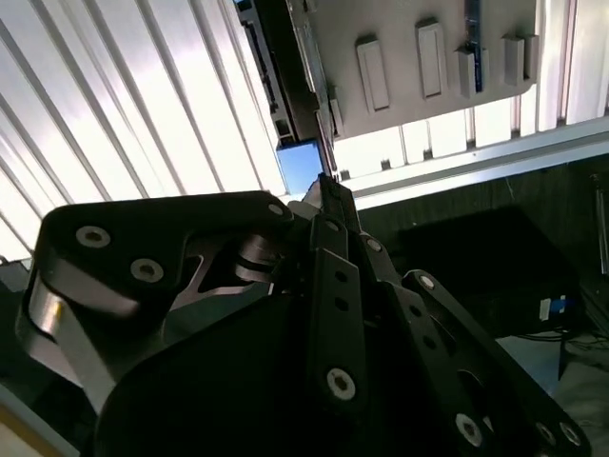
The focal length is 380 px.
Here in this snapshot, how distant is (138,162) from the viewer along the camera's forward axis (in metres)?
0.363

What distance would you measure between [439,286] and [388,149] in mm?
251

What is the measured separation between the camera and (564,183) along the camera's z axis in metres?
1.237

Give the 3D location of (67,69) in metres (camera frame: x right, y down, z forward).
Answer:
(-0.201, -0.134, 0.317)

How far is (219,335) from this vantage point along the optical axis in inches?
2.80

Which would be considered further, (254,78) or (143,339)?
(254,78)

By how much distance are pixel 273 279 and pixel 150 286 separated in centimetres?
4.2

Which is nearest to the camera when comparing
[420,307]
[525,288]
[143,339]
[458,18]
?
[143,339]

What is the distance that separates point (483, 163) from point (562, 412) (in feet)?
1.015

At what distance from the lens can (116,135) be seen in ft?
1.143

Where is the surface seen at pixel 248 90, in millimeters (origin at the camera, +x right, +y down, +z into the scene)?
(-47, -117, 325)

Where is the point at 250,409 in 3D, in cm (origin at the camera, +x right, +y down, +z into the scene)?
(-0.9, 3.0, 6.1)

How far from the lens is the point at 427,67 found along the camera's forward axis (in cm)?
29.7

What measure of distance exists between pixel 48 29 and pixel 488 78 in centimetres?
36.0

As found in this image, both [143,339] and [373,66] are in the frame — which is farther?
[373,66]

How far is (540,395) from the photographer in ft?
0.289

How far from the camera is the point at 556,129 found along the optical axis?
338mm

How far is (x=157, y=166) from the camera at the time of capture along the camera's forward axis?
0.365 m

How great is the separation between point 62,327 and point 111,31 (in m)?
0.306

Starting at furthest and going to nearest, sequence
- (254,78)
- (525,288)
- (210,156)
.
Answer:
(525,288)
(210,156)
(254,78)

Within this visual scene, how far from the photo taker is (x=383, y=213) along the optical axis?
52.15 inches

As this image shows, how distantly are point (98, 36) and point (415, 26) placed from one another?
253 millimetres

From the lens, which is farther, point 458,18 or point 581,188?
point 581,188
